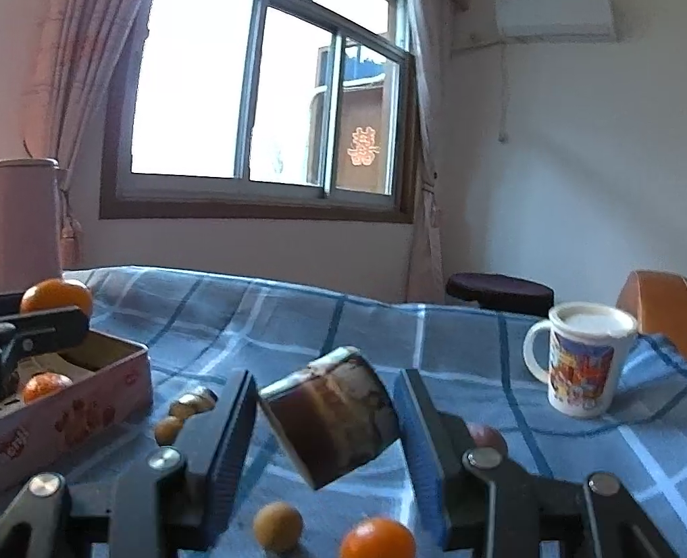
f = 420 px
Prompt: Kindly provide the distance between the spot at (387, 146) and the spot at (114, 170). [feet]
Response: roughly 5.6 feet

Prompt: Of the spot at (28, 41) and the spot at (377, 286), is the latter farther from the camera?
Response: yes

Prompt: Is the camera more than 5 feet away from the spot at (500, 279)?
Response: yes

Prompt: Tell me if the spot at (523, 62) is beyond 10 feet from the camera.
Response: no

